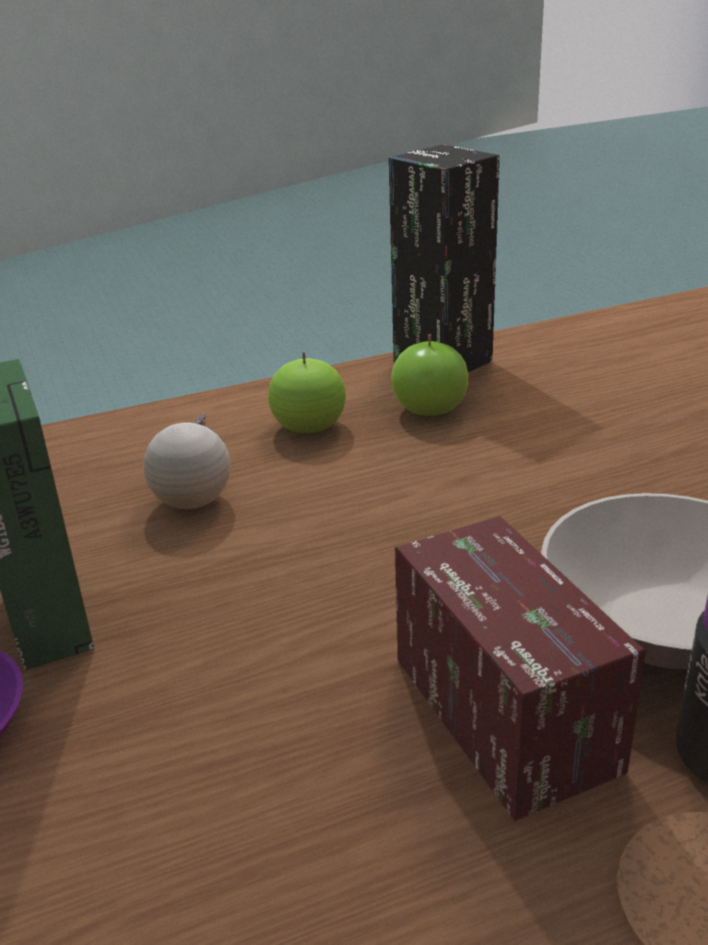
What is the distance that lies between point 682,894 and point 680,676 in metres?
0.15

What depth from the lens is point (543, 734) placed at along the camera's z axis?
0.45m

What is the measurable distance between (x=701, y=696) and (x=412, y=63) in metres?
5.06

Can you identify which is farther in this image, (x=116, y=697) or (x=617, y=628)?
(x=116, y=697)

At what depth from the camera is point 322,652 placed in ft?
1.91

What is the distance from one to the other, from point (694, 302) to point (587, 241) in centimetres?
291.3

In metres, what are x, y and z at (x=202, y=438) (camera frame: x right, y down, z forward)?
(-0.111, -0.025, 0.697)

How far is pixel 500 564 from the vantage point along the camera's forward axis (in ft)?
1.67

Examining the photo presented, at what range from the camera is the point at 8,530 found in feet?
1.74

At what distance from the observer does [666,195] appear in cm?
432.6

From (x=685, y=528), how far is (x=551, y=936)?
11.68 inches

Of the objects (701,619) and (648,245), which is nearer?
(701,619)

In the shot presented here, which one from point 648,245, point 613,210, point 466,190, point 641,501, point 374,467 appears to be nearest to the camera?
point 641,501

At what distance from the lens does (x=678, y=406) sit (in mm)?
836

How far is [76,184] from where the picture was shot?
4.02 m

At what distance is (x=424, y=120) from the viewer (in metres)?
5.20

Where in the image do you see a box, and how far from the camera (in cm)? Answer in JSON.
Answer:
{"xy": [516, 663], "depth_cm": 44.3}

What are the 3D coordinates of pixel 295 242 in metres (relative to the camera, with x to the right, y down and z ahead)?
(-0.243, -0.954, 3.959)
